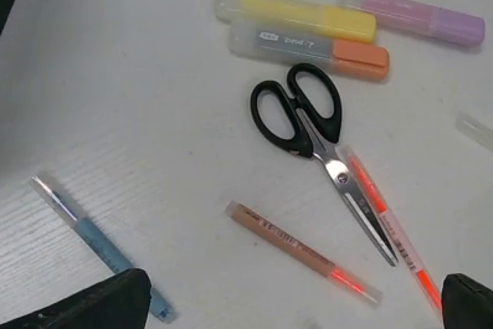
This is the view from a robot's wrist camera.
**In a mirrored copy of this image, which would be further right, the purple-pink highlighter at [402, 14] or the chunky yellow highlighter at [328, 20]? Format: JSON**
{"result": "the chunky yellow highlighter"}

**If the purple-pink highlighter at [402, 14] tows the chunky yellow highlighter at [328, 20] behind it, which way is the pair heading in the image, right or left? Format: JSON**
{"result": "right"}

